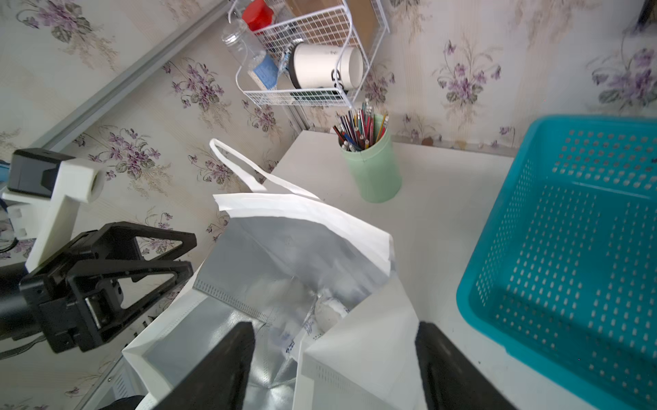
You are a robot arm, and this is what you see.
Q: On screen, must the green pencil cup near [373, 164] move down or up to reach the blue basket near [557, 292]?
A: Down
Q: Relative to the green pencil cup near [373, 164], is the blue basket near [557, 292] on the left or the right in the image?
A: Right
